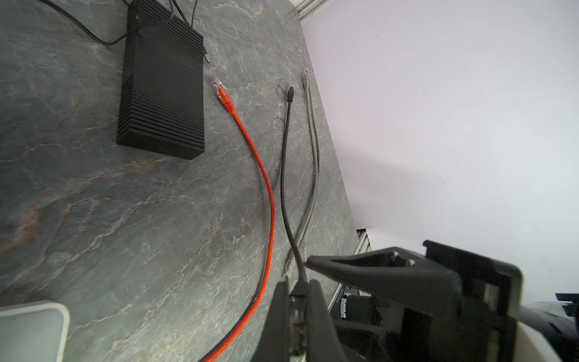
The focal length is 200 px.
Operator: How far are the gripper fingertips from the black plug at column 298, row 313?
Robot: 2 centimeters
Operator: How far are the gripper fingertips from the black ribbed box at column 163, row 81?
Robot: 21 centimeters
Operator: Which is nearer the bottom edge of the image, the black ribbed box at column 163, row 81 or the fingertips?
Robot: the fingertips
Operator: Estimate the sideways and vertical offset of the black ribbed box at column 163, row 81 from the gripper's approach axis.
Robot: 12 centimeters to the left; 8 centimeters up
